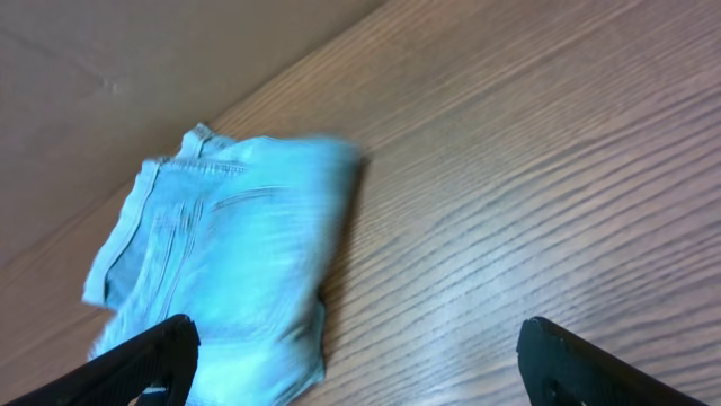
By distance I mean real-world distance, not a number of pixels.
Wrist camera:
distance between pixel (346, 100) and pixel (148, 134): 0.256 m
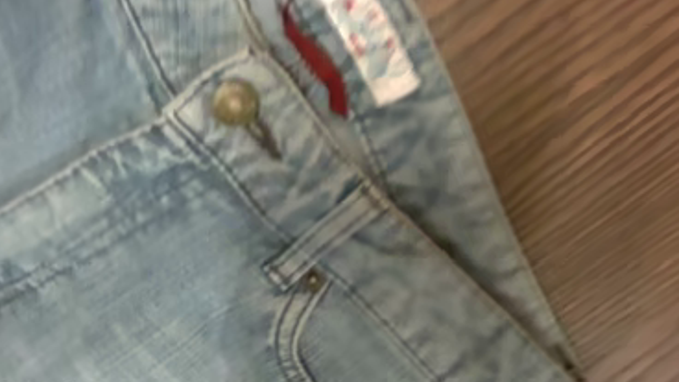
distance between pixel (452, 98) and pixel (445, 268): 0.066 m
